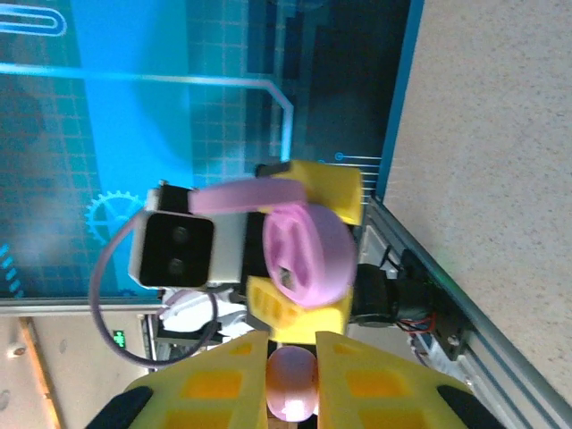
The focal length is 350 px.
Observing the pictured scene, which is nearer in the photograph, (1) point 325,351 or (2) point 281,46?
(1) point 325,351

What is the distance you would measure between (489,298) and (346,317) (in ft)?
1.17

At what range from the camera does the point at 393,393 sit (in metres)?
0.07

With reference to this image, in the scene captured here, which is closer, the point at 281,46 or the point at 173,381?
the point at 173,381

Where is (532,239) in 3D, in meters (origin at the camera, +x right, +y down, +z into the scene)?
(0.257, 0.022, 0.363)

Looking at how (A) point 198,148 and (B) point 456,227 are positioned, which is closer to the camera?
(B) point 456,227

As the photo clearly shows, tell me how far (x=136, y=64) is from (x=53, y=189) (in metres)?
0.32

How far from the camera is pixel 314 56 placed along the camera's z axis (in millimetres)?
679

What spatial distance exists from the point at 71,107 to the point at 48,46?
0.11 metres

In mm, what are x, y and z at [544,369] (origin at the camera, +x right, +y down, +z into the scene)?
(256, 151, 344)

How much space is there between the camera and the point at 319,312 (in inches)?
5.53

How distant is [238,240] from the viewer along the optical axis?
220 millimetres

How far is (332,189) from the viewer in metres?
0.15

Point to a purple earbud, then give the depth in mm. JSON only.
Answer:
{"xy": [292, 382], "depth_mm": 85}

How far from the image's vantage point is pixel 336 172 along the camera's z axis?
6.23 inches

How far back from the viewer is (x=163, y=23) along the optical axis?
0.62 meters

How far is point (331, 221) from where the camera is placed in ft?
0.41

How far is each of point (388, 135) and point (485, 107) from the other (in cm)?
30.6
